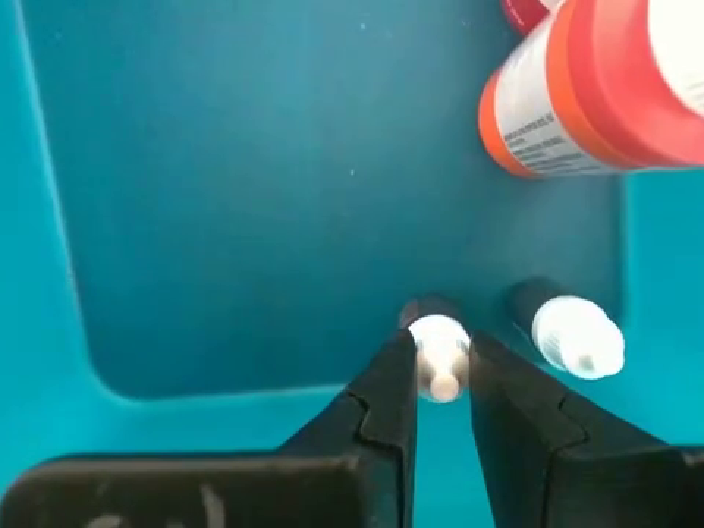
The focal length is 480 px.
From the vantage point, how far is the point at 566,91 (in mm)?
68

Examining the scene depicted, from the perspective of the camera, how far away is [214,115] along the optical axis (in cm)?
13.7

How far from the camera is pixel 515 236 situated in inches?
5.39

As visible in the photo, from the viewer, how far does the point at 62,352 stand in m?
0.142

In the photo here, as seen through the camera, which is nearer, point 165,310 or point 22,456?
point 22,456

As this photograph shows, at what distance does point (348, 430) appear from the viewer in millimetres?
62

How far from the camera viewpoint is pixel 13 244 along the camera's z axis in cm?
13.2

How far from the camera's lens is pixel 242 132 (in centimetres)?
13.8

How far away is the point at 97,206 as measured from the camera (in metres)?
0.144

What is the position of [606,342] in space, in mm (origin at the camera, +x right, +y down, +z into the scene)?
(54, 17, 96)

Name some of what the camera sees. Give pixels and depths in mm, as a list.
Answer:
- blue tray (263, 192): 140 mm
- bigger orange bottle (591, 88): 62 mm
- tiny bottle (436, 357): 99 mm

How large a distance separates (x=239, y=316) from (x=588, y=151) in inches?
4.24

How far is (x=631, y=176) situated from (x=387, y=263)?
7.5 centimetres

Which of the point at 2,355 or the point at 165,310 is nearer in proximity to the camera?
the point at 2,355

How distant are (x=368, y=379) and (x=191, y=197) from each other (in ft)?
0.288

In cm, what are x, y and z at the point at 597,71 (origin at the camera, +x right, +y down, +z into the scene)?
(3.2, -2.5, 5.9)

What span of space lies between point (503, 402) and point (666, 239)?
8.9cm
